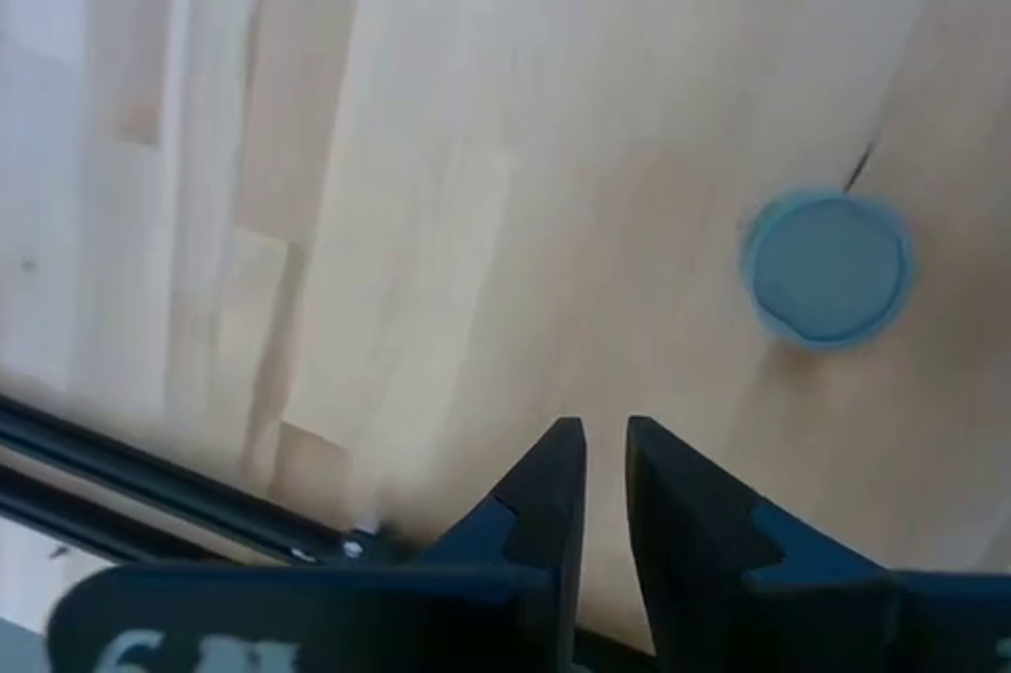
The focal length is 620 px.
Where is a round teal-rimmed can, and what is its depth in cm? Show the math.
Location: (826, 268)
Opposite edges: (742, 269), (912, 269)
Apparent size = 912 - 742 = 170 px
Real size ≈ 6.6 cm
Depth = focal length · real size / apparent size = 620 · 6.6 / 170 = 24.1 cm
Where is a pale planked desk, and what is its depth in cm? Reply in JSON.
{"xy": [404, 213], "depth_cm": 31.3}
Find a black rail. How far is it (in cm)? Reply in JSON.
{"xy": [113, 457], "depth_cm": 38.4}
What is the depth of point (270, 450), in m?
0.37
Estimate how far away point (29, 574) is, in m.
0.43
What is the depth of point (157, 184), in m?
0.33
